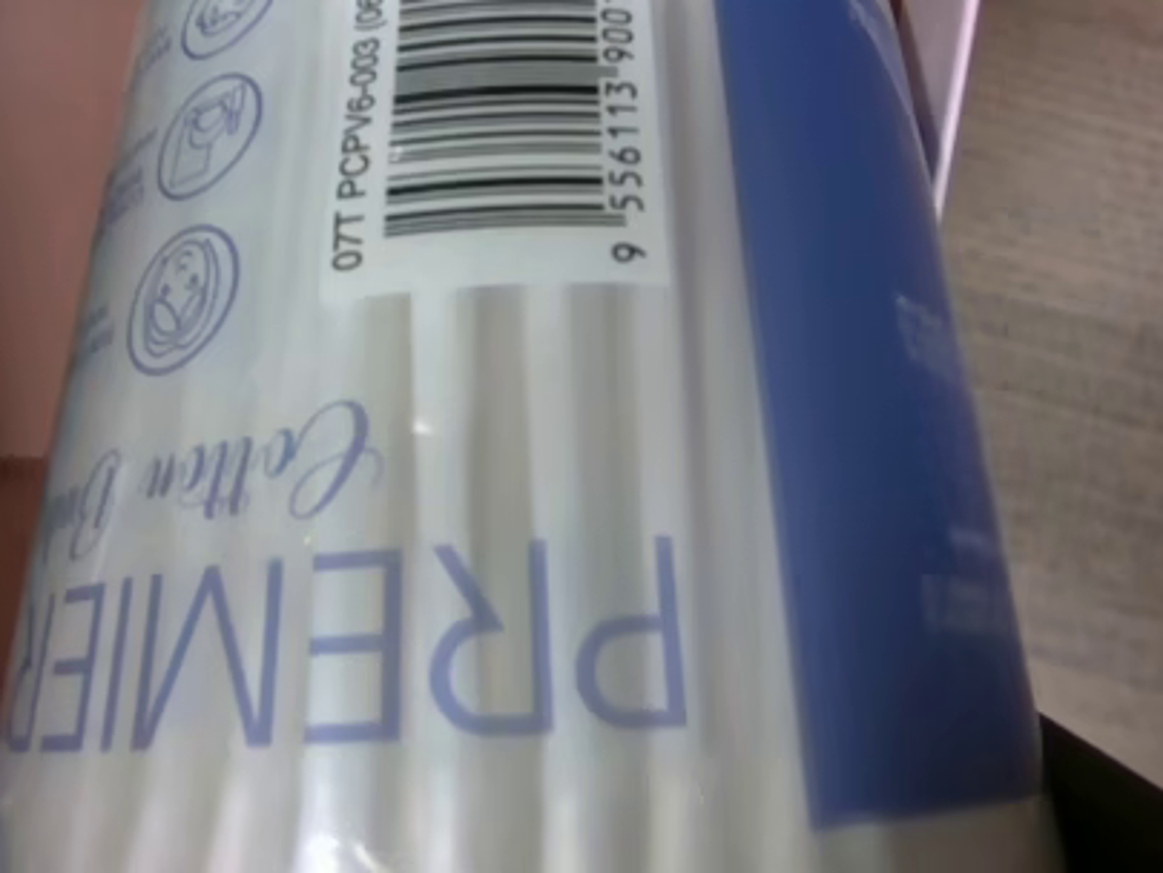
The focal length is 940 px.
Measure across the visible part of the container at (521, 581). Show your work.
Actual span ≈ 6.9 cm
Edge pixels: (73, 354), (957, 354)
Span in pixels = 957 − 73 = 884 px
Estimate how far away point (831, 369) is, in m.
0.06
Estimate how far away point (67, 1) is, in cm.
16.1
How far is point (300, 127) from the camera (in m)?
0.07
